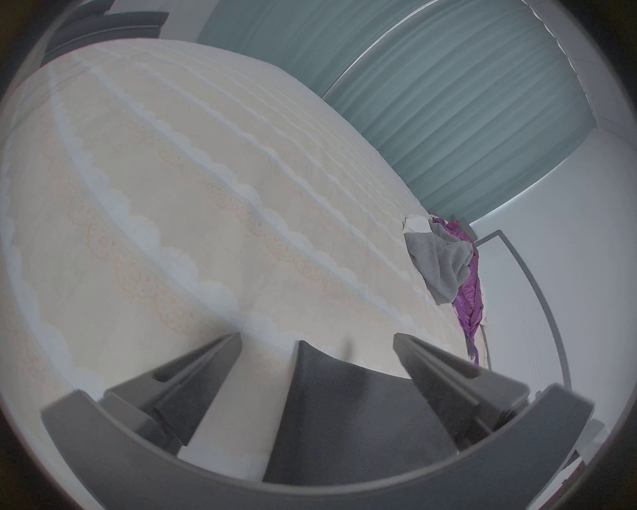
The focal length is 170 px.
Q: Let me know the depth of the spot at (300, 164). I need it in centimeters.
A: 20.7 cm
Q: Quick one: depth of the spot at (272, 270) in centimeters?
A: 11.3 cm
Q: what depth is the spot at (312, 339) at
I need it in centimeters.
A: 10.8 cm
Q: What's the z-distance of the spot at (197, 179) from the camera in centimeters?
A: 10.3 cm
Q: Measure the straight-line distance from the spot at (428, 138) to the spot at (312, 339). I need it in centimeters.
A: 156.3 cm
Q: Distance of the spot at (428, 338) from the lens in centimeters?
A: 21.9 cm
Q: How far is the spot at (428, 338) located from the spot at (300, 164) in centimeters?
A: 31.0 cm
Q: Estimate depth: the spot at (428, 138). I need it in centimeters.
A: 101.7 cm
